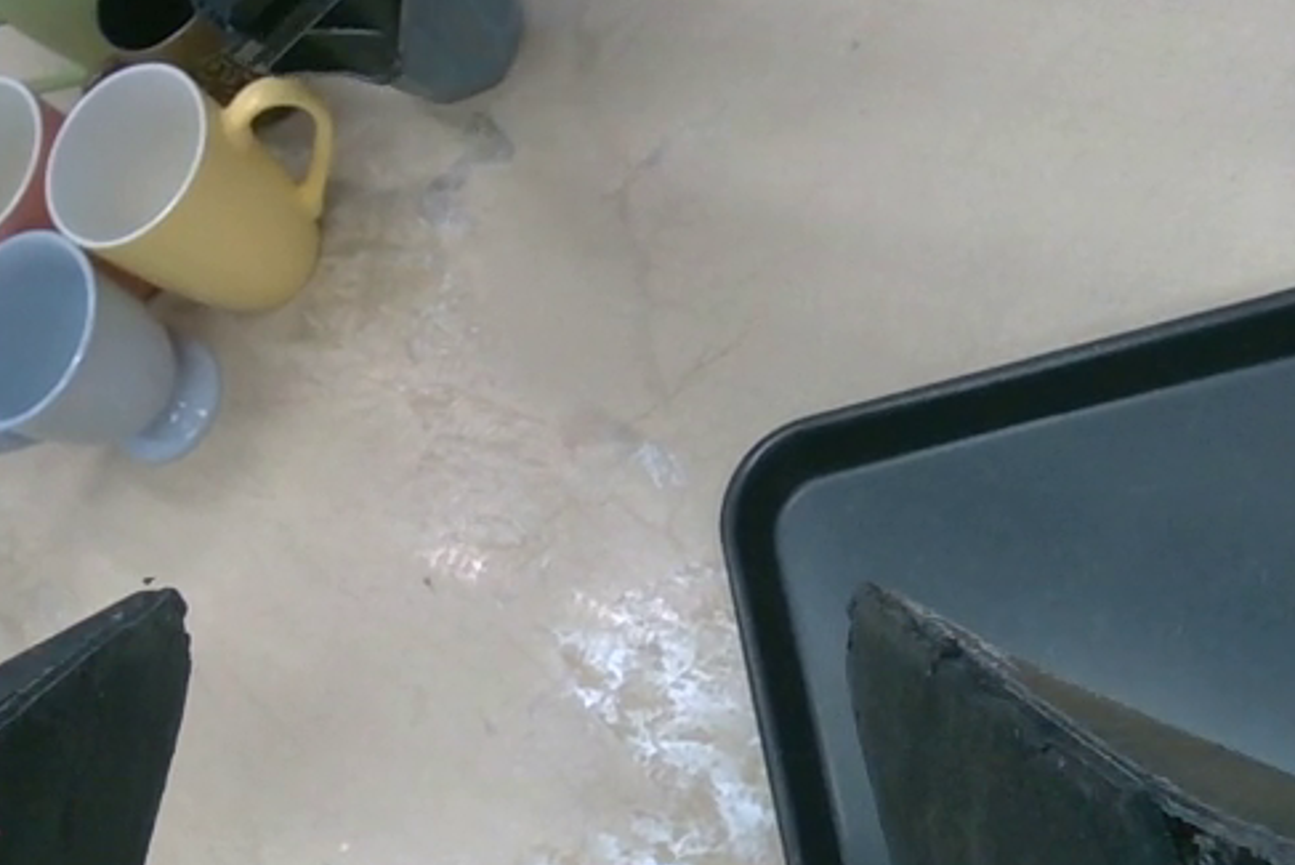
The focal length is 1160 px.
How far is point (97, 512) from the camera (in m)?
0.553
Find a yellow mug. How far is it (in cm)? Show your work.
Pixel: (179, 203)
Endpoints: (52, 164), (323, 203)
Size in the image = sqrt((323 - 52)^2 + (203 - 164)^2) = 274 px
True size: about 11.3 cm
Distance = focal length * true size / size in the image = 1160 * 11.3 / 274 = 47.8 cm
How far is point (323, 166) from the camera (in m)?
0.496
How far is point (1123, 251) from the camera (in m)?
0.401
